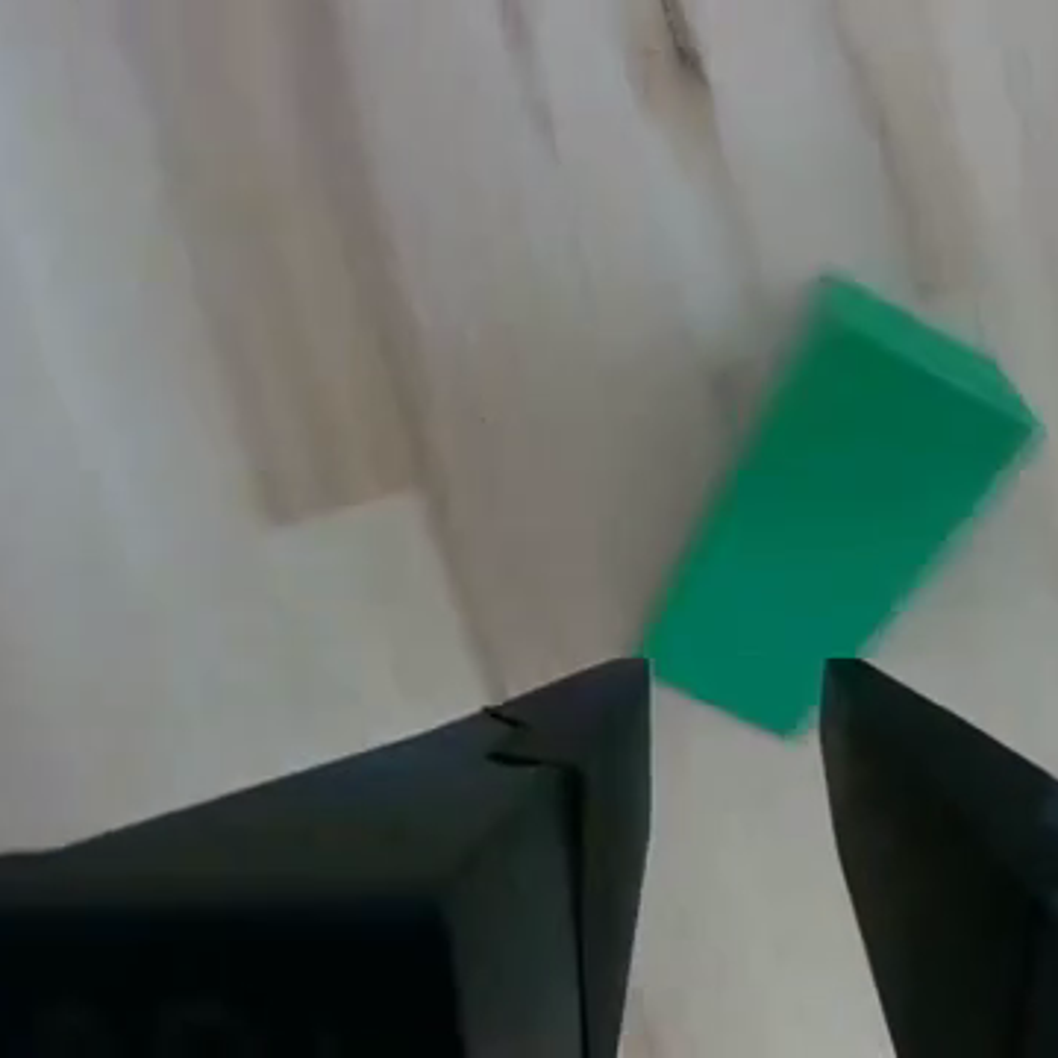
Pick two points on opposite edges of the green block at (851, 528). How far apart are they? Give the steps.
True size ~ 3.1 cm
Edges: (729, 467), (931, 569)
Size in the image = sqrt((931 - 729)**2 + (569 - 467)**2) = 226 px
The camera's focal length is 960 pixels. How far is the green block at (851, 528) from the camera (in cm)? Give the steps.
Depth = focal length * true size / size in the image = 960 * 3.1 / 226 = 13.2 cm
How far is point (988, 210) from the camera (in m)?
0.139
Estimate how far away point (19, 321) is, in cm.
13.0
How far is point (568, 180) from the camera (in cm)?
13.3
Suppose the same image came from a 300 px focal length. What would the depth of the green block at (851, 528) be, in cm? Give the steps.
Depth = focal length * true size / size in the image = 300 * 3.1 / 226 = 4.1 cm
